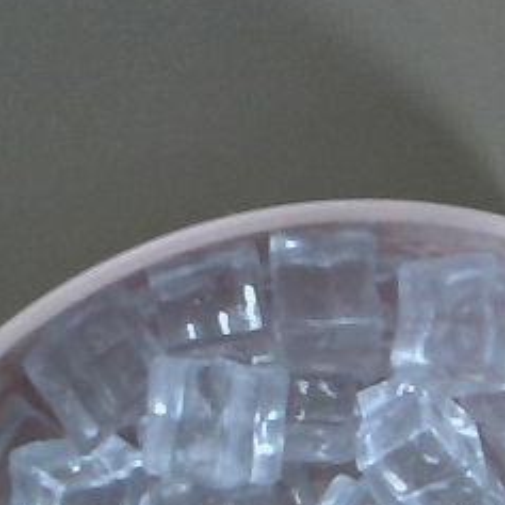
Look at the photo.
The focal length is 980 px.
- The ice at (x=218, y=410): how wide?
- Roughly 2.8 centimetres
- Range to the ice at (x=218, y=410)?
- Roughly 19.6 centimetres
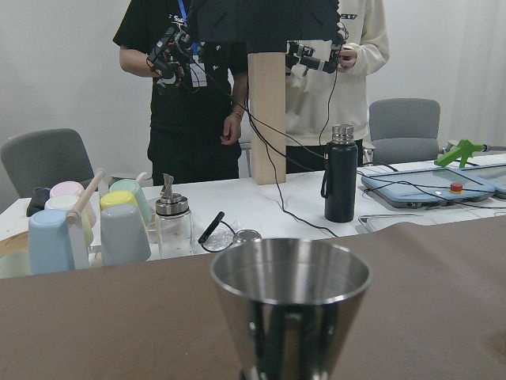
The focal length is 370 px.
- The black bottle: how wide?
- Roughly 7.0 centimetres
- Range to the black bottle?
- Roughly 82.3 centimetres
